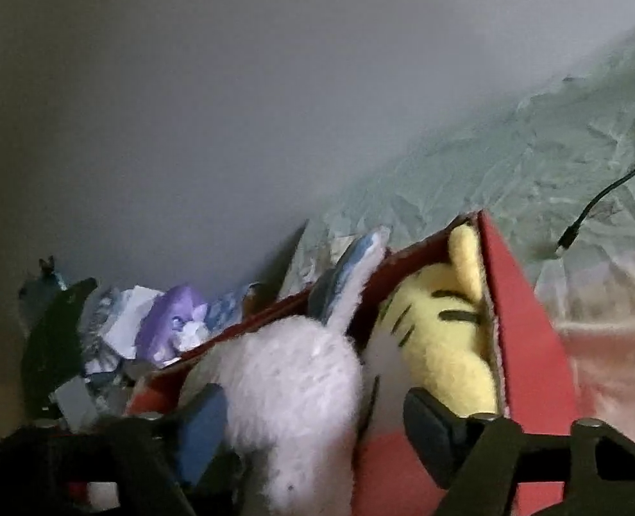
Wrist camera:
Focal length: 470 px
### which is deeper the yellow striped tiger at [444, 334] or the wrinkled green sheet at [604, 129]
wrinkled green sheet

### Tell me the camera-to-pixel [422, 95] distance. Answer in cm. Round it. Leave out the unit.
54

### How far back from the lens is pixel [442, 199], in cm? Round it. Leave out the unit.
48

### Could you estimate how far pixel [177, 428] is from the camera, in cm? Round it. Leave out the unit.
9

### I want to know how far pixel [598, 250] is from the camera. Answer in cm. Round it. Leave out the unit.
30

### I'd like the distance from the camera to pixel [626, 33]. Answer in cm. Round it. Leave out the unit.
41

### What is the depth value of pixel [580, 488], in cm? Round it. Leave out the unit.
6

